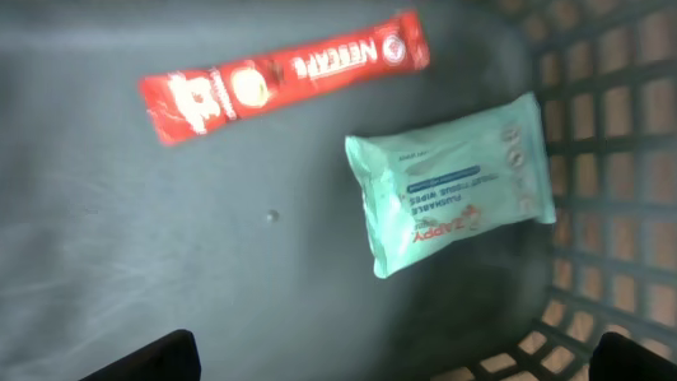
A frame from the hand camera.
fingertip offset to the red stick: left 58 mm, up 36 mm, forward 164 mm
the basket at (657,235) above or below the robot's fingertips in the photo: above
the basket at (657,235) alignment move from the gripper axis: right 143 mm, down 38 mm
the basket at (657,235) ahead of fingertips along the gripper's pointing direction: 122 mm
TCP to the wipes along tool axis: 156 mm
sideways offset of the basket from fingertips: right 143 mm
